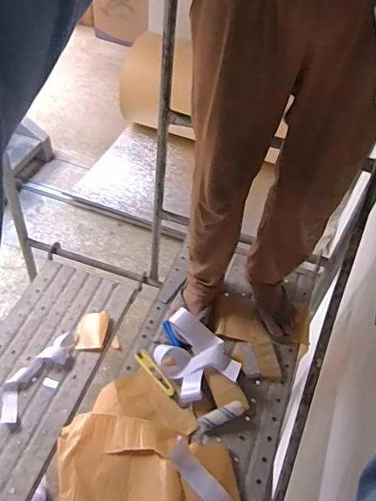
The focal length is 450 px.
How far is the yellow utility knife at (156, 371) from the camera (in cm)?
114.8
